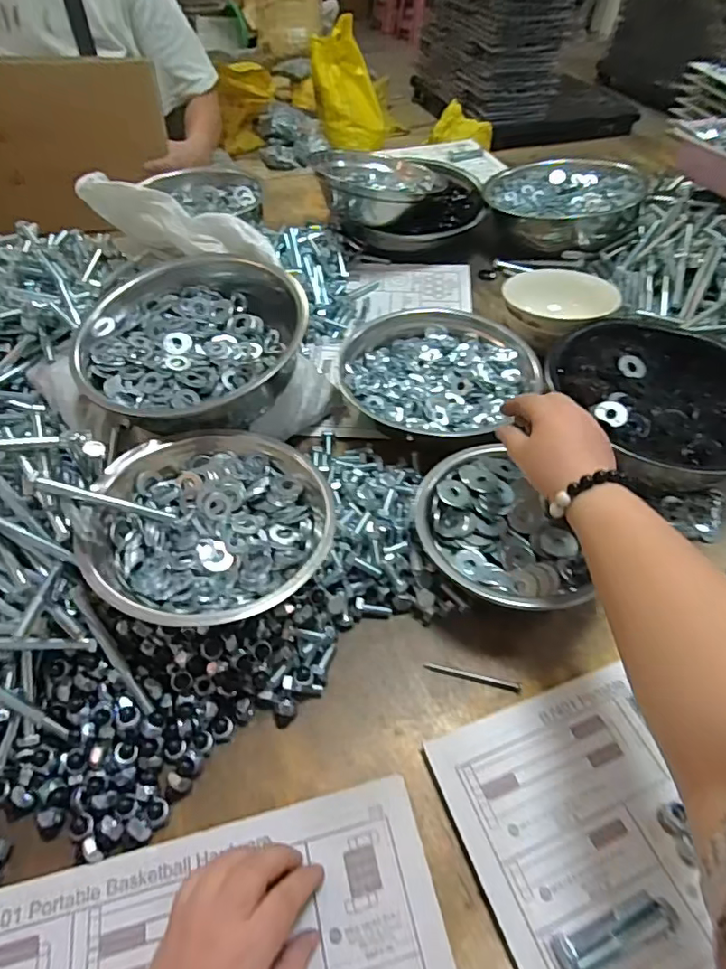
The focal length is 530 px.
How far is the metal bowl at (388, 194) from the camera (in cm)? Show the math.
Edge pixels: (313, 164), (446, 186)
Real size ≈ 21.1 cm
Size in pixels = sqrt((446 - 313)^2 + (186 - 164)^2) = 135 px
Depth = focal length * real size / size in pixels = 530 * 21.1 / 135 = 82.8 cm
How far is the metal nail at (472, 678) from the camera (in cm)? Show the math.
Edge pixels: (423, 664), (522, 690)
Real size ≈ 8.2 cm
Size in pixels = sqrt((522 - 423)^2 + (690 - 664)^2) = 102 px
Depth = focal length * real size / size in pixels = 530 * 8.2 / 102 = 42.6 cm
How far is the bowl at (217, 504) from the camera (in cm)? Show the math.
Edge pixels: (72, 529), (335, 529)
Real size ≈ 21.0 cm
Size in pixels = 335 - 72 = 263 px
Depth = focal length * real size / size in pixels = 530 * 21.0 / 263 = 42.3 cm
